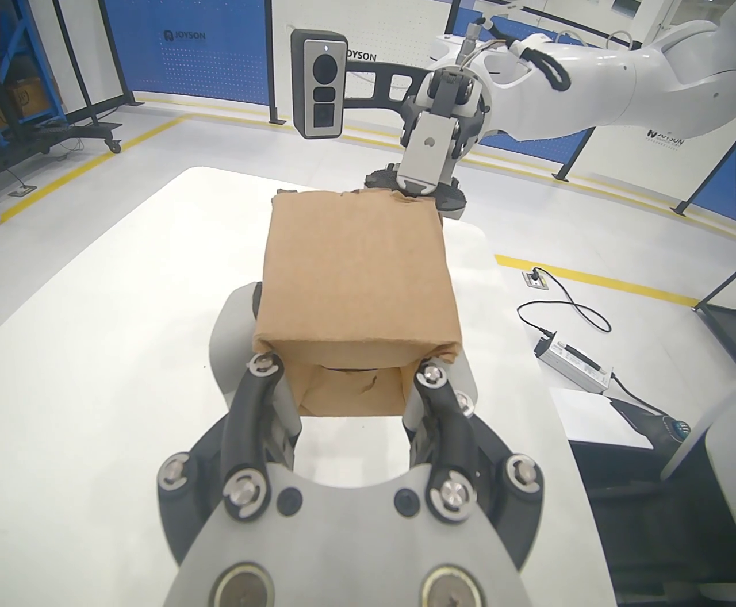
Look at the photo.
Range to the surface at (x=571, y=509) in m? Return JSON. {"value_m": 0.23}
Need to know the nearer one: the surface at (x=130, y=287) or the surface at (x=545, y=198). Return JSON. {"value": "surface at (x=130, y=287)"}
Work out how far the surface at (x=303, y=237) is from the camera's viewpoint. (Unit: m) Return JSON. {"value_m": 0.11}
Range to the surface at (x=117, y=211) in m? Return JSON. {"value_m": 1.40}
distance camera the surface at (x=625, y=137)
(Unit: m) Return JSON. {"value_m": 2.40}
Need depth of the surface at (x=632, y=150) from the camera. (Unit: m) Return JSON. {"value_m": 2.47}
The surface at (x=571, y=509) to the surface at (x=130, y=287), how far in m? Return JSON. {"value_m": 0.51}
